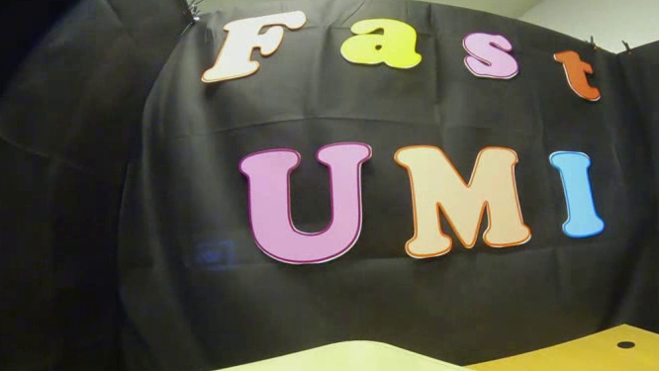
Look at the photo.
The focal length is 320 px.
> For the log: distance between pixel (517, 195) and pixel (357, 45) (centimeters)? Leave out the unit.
63.9
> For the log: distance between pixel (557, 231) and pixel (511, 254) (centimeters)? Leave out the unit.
16.3
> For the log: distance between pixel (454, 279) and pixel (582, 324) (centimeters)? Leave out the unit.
43.4
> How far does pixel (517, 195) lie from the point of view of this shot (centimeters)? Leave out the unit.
68.1
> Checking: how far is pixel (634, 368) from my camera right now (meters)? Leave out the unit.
0.303
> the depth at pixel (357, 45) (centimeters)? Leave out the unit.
82.5
